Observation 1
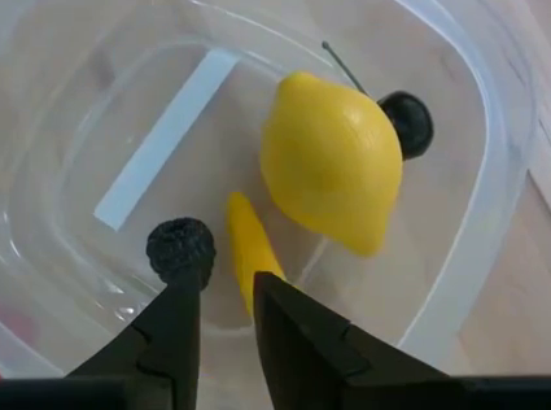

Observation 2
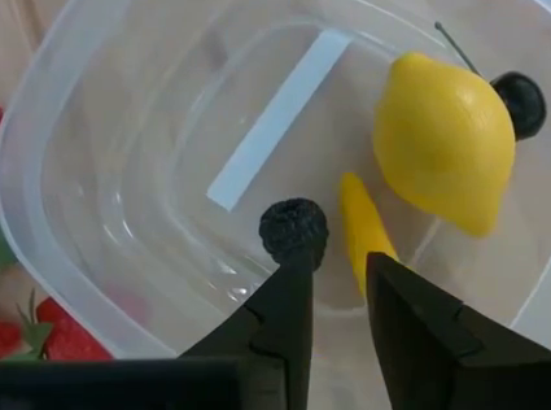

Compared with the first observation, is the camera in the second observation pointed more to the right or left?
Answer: Left
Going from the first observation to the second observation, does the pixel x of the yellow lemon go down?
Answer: No
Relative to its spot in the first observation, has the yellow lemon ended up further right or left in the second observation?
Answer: Right
